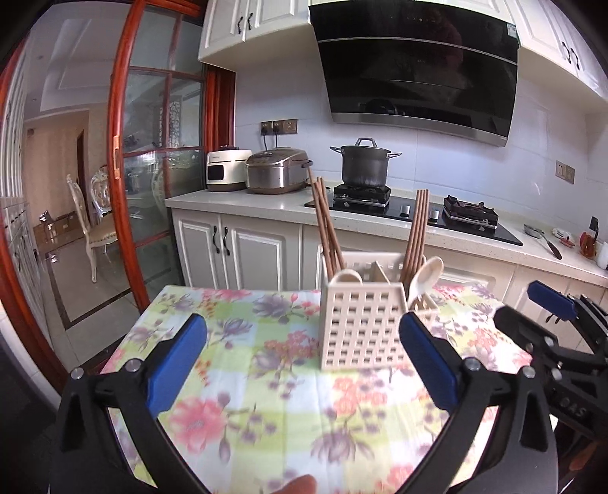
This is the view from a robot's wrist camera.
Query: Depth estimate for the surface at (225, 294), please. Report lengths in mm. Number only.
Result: 462
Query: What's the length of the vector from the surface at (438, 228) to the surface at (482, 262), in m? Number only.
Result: 0.178
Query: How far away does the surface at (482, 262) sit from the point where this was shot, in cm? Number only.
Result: 55.3
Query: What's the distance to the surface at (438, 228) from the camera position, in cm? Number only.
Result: 63.2
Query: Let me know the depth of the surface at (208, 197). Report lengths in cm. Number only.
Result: 104.7
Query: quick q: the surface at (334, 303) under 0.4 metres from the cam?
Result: Yes.
